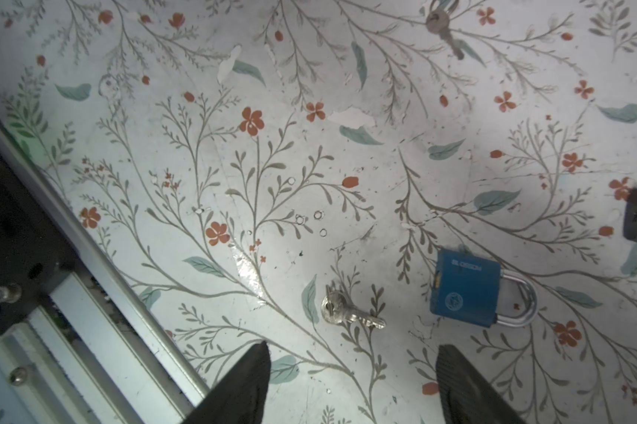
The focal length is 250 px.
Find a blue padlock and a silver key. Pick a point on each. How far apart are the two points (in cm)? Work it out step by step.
Blue padlock: pixel (466, 281), depth ≈ 14.8 cm
Silver key: pixel (340, 311), depth ≈ 16.2 cm
Gap in the image plane ≈ 7.9 cm
Depth gap = 16.2 − 14.8 = 1.4 cm
Straight-line distance = √(gap in the image plane² + depth gap²) = √(7.9² + 1.4²) = 8.0 cm
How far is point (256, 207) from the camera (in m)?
0.17
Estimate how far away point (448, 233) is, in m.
0.17
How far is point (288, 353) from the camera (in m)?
0.16
